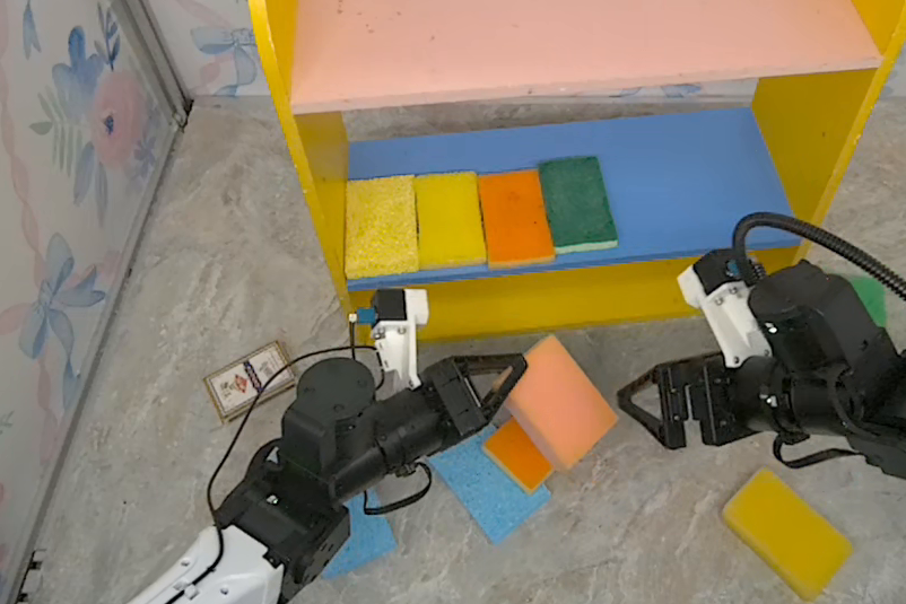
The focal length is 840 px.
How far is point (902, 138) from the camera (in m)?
1.20
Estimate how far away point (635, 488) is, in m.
0.88
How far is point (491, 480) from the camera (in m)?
0.87
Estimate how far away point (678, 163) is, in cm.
96.5
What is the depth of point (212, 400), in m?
0.92
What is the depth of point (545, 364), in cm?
78.5
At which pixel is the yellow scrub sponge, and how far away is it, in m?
(449, 217), 0.901 m
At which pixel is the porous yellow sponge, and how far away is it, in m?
(381, 213), 0.908 m
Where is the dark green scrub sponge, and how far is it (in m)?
(580, 220), 0.898 m
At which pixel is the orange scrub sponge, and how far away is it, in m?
(515, 217), 0.908 m
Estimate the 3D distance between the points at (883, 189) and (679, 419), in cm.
63.2
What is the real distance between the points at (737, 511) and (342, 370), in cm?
44.8
